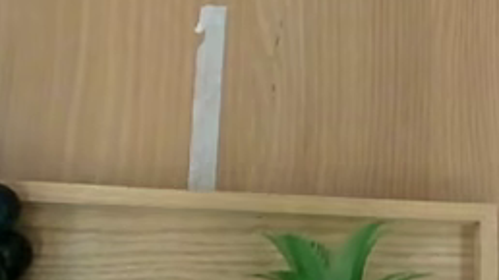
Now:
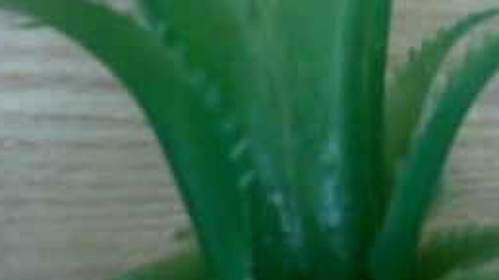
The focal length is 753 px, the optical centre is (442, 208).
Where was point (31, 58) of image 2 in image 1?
out of view
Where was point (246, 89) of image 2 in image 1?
out of view
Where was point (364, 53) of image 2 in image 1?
out of view
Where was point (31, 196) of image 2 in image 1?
out of view
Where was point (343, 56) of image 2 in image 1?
out of view
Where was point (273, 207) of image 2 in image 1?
out of view
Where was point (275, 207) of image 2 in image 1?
out of view
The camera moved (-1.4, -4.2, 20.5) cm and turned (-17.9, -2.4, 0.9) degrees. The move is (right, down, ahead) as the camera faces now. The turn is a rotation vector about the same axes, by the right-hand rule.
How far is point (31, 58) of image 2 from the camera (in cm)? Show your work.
Same point in image 1: out of view, so can't triangulate
Depth by eye ≈ 11.9 cm
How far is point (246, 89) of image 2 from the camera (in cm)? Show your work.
Same point in image 1: out of view, so can't triangulate
Depth by eye ≈ 7.5 cm
